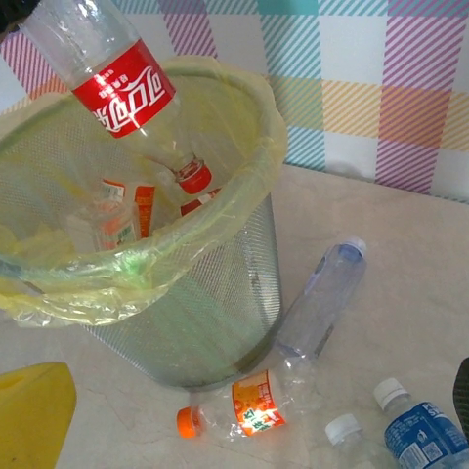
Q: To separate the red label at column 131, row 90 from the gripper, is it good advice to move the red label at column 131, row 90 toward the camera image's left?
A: Yes
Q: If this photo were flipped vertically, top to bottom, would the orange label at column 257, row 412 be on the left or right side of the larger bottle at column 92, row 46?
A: Right
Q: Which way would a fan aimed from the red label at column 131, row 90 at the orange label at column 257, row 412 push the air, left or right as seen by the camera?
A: Right
